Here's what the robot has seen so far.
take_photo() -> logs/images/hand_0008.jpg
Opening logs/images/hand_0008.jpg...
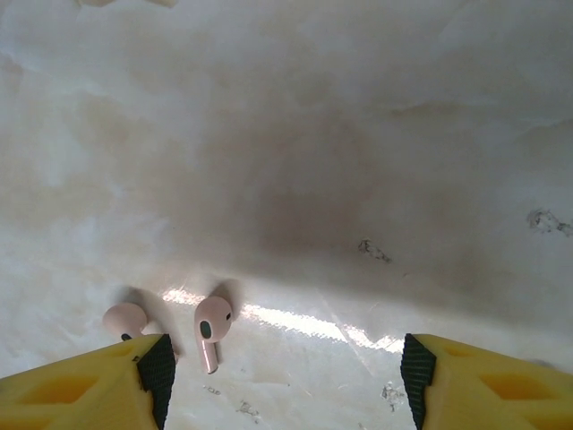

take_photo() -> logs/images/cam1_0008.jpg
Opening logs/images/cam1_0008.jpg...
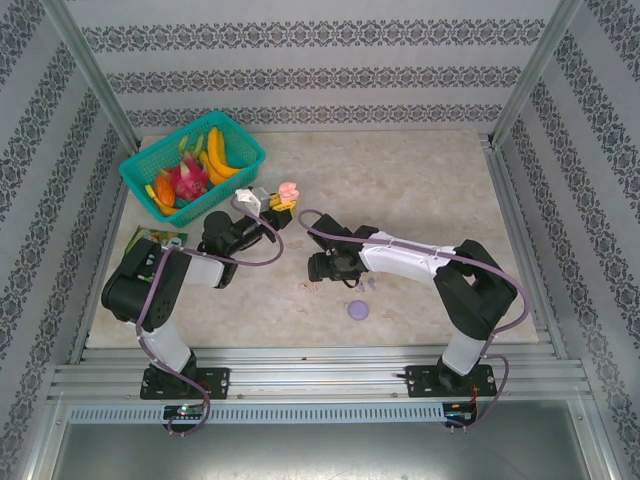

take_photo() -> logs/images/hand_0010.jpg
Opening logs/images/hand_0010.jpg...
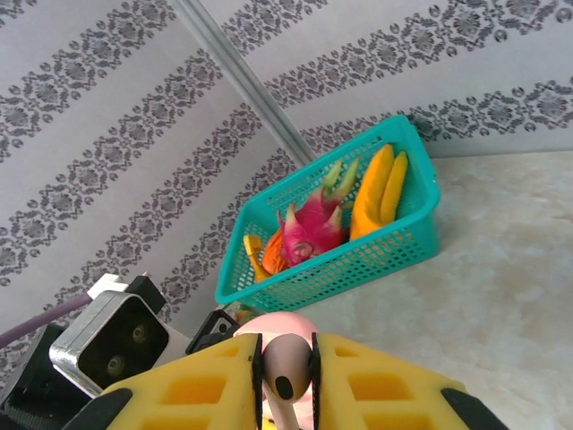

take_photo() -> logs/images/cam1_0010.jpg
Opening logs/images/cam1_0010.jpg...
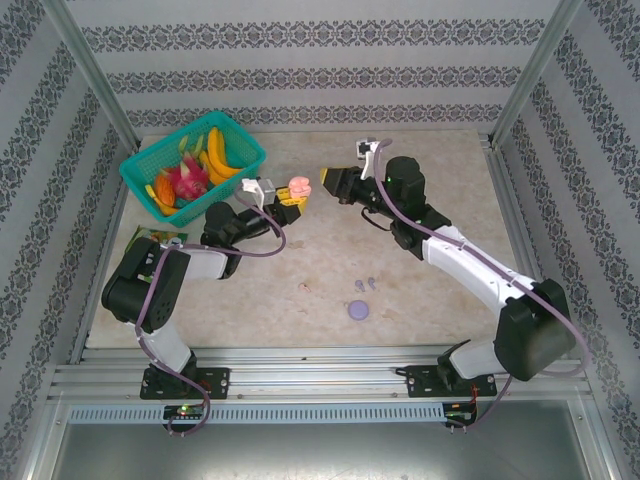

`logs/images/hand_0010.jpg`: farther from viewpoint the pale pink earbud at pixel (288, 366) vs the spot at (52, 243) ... The spot at (52, 243).
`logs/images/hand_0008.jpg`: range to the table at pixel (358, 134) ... 0.112 m.
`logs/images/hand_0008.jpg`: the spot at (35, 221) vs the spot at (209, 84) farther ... The spot at (35, 221).
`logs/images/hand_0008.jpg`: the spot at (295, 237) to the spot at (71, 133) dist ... 0.093 m.
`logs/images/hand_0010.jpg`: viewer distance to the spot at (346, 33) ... 0.529 m.
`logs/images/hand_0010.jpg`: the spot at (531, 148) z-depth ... 0.486 m.
